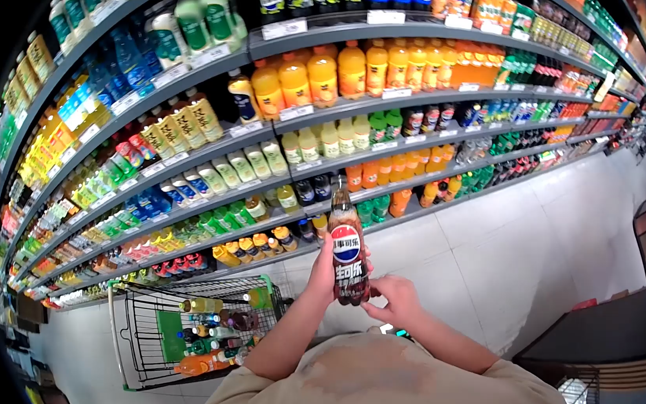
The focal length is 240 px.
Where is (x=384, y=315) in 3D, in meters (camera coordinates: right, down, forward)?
(0.108, 0.207, 0.397)

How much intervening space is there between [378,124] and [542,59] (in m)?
0.885

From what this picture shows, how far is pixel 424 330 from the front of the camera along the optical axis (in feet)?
1.237

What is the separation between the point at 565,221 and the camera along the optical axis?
1527 millimetres

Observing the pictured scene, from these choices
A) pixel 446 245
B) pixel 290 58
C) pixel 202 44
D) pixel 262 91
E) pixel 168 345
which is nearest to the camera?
pixel 202 44

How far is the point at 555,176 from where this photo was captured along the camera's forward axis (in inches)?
63.84

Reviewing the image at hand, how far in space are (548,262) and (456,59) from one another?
1.932 meters

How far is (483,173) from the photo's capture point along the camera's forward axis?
138.0 cm

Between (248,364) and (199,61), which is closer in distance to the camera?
(248,364)

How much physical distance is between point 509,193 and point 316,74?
1796 millimetres

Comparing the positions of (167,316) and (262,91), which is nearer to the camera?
(262,91)

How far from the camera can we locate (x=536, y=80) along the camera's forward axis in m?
0.682

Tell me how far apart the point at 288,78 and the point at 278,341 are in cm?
64.6

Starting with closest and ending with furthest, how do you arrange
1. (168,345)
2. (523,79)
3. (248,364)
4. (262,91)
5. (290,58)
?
(248,364) → (290,58) → (262,91) → (523,79) → (168,345)

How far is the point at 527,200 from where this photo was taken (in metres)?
1.505

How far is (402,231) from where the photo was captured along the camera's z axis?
169.0cm

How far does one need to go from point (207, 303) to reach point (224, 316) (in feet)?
0.445

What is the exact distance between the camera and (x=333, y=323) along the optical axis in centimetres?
137.5

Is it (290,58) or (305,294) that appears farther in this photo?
(290,58)

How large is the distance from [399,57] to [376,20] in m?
0.172

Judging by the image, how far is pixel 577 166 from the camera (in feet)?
5.297

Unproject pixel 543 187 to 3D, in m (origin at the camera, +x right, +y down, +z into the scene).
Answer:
(2.080, -0.181, 1.584)

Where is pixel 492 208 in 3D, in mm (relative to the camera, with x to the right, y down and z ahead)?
(1279, 33, 1503)
